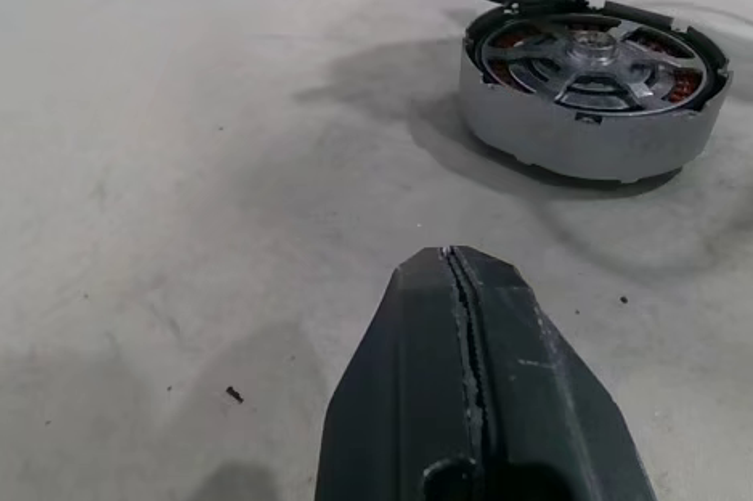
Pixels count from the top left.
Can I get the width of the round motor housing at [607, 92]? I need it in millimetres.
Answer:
approximately 79mm
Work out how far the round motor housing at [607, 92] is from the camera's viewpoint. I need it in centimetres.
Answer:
approximately 19.3cm
